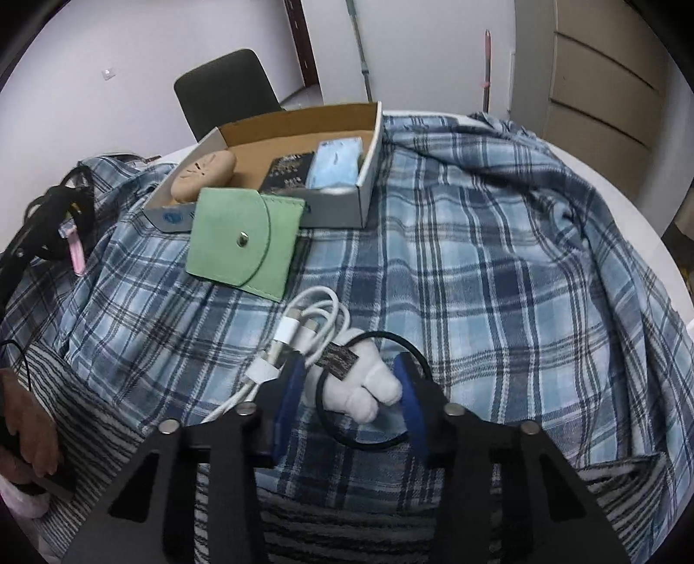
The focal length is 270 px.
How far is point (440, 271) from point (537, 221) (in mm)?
109

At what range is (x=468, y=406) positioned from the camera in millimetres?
113

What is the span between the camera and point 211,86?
685mm

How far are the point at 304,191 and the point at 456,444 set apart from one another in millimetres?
168

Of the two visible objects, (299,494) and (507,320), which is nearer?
(299,494)

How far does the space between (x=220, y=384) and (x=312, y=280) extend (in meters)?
0.091

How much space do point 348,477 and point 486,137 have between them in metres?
0.294

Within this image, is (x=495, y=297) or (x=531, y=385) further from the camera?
(x=495, y=297)

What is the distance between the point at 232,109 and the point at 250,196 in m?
0.993

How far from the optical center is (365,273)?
173 millimetres

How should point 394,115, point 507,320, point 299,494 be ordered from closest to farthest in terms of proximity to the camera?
point 299,494 → point 507,320 → point 394,115

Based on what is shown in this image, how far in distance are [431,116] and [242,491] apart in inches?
16.89

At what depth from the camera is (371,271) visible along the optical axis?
17.4cm

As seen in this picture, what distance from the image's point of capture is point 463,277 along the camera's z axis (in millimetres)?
162

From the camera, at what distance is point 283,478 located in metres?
0.108

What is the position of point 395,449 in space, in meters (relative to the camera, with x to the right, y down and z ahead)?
(0.023, 0.076, 0.109)

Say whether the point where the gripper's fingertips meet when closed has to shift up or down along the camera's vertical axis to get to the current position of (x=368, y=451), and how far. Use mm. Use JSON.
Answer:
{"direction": "down", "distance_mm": 41}

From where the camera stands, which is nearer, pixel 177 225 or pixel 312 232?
pixel 312 232

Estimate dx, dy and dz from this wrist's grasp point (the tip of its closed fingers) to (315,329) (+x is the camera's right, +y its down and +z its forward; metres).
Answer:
(-0.018, -0.014, 0.024)

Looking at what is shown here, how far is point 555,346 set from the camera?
0.120 meters

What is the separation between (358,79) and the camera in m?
0.992

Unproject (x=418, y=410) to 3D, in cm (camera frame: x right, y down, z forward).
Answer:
(2.4, 4.1, 8.1)

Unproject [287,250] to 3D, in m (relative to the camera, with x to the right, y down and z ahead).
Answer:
(-0.038, -0.025, 0.170)

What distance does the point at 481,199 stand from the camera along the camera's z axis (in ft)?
0.662

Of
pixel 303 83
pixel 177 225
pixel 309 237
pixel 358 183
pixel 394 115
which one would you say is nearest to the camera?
pixel 358 183

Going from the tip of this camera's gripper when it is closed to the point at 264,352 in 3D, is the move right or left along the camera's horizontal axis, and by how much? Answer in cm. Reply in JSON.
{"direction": "left", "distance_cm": 4.5}

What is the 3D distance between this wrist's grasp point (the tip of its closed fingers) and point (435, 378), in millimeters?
47
